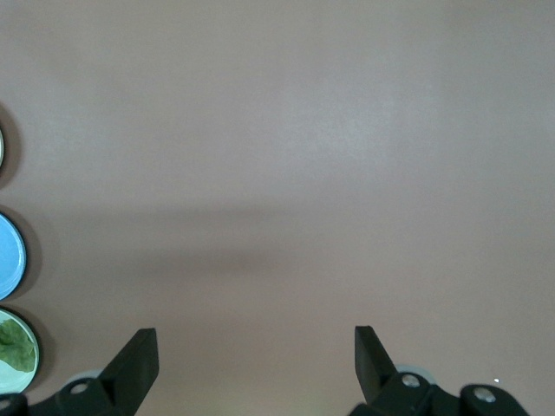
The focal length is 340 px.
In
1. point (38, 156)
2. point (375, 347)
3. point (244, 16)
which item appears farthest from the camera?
point (38, 156)

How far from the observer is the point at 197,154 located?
0.612m

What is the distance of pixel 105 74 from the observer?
1.953ft

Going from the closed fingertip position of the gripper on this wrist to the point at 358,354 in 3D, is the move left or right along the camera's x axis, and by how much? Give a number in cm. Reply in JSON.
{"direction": "right", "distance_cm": 4.6}

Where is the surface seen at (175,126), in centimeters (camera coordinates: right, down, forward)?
(-18.8, -15.1, 60.5)

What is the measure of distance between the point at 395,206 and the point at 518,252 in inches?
9.80

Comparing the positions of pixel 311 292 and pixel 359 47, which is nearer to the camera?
pixel 359 47

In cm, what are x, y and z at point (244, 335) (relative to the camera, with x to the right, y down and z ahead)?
(-7.0, 24.9, 65.9)

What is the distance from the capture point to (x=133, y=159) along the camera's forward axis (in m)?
0.616

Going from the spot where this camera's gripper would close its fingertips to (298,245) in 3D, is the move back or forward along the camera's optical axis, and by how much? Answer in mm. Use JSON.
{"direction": "forward", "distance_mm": 467}

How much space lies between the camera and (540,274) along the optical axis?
628mm

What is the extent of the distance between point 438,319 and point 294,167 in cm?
40.5

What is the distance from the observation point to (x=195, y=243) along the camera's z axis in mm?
635

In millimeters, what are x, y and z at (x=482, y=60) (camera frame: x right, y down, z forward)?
(353, -259, 577)

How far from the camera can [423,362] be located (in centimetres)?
65.9

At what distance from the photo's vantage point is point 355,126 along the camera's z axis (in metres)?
0.598

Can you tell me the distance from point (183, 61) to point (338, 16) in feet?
0.923

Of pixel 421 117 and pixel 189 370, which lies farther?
pixel 189 370

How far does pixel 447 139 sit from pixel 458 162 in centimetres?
4.6

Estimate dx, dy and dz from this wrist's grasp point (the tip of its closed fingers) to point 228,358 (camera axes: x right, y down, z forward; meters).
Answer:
(-0.091, 0.238, 0.503)

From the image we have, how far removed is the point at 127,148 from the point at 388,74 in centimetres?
48.7

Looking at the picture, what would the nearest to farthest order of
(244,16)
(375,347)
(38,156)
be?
(375,347) < (244,16) < (38,156)

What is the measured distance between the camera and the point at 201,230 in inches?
24.85

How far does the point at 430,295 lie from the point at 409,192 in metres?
0.203

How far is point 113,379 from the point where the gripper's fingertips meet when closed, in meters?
0.069

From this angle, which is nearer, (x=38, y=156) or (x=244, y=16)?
(x=244, y=16)

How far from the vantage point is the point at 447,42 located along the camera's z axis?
574 mm
